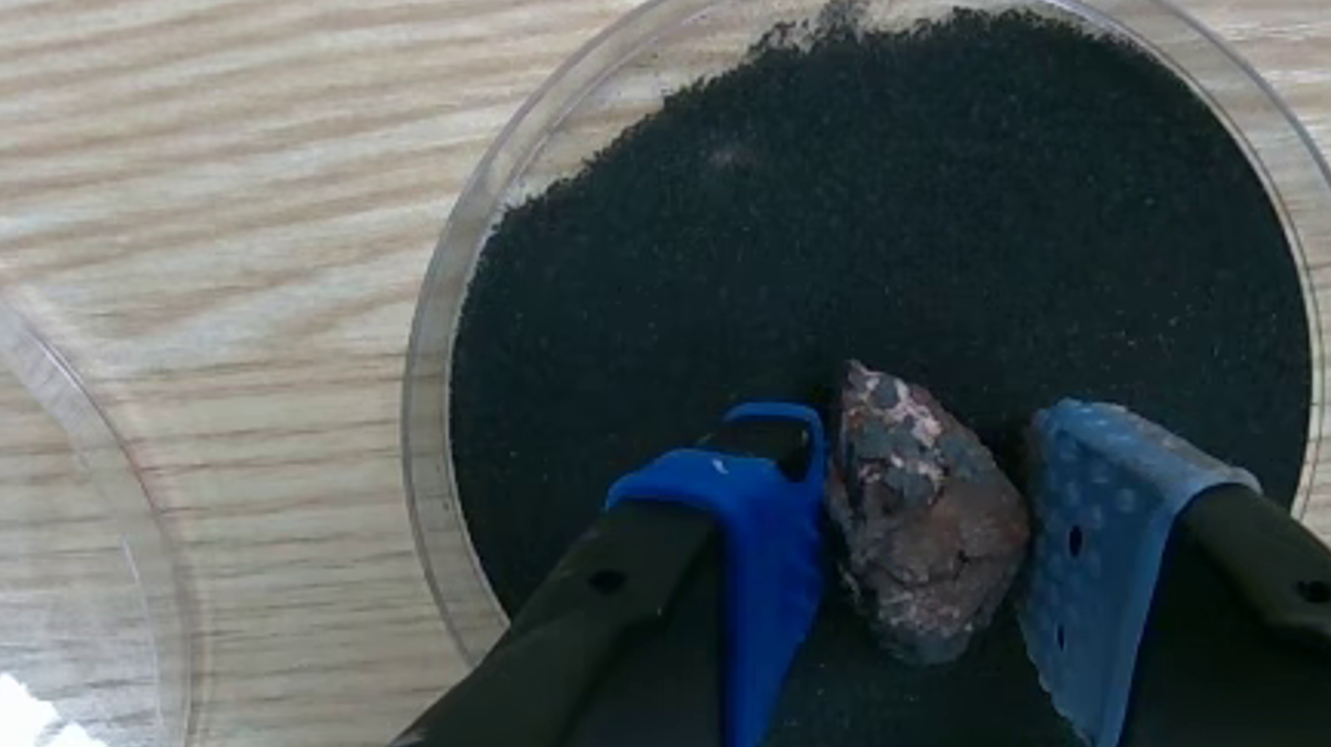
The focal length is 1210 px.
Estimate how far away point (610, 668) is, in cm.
9.2
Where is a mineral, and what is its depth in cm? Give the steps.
Pixel: (926, 508)
Opposite edges: (828, 511), (1028, 511)
Span in pixels = 1028 - 828 = 200 px
Physical span ≈ 2.3 cm
Depth = focal length × physical span / span in pixels = 1210 × 2.3 / 200 = 13.9 cm
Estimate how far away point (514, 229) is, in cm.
11.6
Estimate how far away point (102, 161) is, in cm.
11.4
